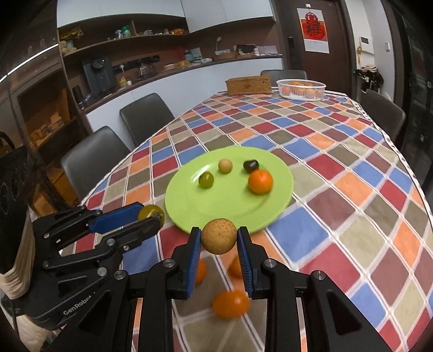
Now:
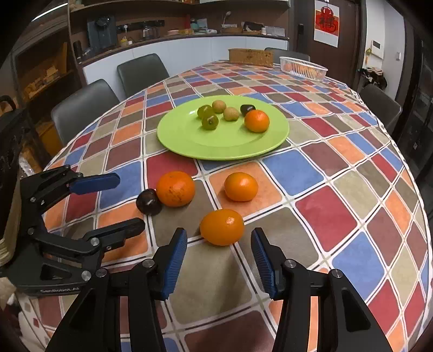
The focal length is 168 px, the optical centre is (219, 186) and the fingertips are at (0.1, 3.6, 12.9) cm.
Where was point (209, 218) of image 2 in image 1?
[220, 297]
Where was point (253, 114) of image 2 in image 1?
[256, 176]
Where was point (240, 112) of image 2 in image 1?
[244, 169]
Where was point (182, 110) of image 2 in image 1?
[188, 173]
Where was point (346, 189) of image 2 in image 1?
[352, 240]
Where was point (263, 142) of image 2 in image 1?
[269, 208]
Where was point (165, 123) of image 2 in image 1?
[171, 192]
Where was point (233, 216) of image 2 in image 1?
[239, 297]
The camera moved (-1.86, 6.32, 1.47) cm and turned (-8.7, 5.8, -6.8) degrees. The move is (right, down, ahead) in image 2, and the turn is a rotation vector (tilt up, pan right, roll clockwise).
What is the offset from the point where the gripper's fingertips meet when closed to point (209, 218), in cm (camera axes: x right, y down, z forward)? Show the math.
Match in image 1: (220, 297)
Lens distortion: too large to triangulate
Estimated depth ≈ 14.0 cm
Right of the camera = (x - centre x) × depth / focal length = (209 - 219) × 14.0 / 168 = -0.8 cm
Down from the camera = (y - centre y) × depth / focal length = (218 - 186) × 14.0 / 168 = 2.7 cm
Offset = (right, down, depth) - fingertips = (-0.8, 2.7, 14.0) - (0.1, 3.6, 12.9) = (-0.9, -0.9, 1.1) cm
Between the fingers? maybe
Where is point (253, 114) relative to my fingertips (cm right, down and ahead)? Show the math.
Match in image 1: (256, 176)
Lens distortion: too large to triangulate
Estimated depth ≈ 23.7 cm
Right of the camera ≈ 5.3 cm
Down from the camera ≈ -11.1 cm
Offset = (right, down, depth) - fingertips = (5.3, -11.1, 23.7) - (0.1, 3.6, 12.9) = (5.2, -14.7, 10.8) cm
Between the fingers? no
